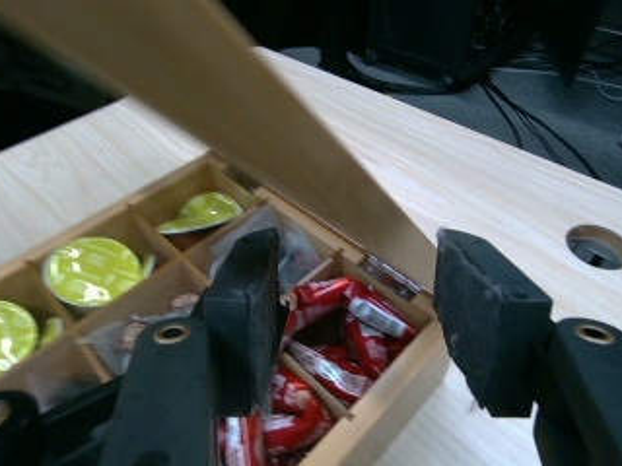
From where this photo was taken, how far away is the point at 304,336?
A) 370 millimeters
B) 239 millimeters
Answer: B
Can you tell if the point at 321,94 is closer to the camera than the point at 448,259?
A) No
B) Yes
Answer: A
How far does the point at 319,41 lie from the point of view of this shot?
A) 2637 millimeters
B) 1659 millimeters
Answer: B
What is the true 3D distance from the point at 319,41 to the point at 321,94?
A) 668 millimeters
B) 1262 millimeters
Answer: B
Which sits in front relative to the camera, the point at 597,247 or the point at 451,57?
A) the point at 451,57
B) the point at 597,247
Answer: B
I need the actual distance from the point at 448,259 to the point at 304,336, not the on-screen one.
A) 66 millimeters
B) 104 millimeters
C) 164 millimeters
D) 258 millimeters
Answer: C
Compute the norm of the vector from the point at 556,224 to the point at 597,247.
A) 52 millimeters
B) 37 millimeters
Answer: B
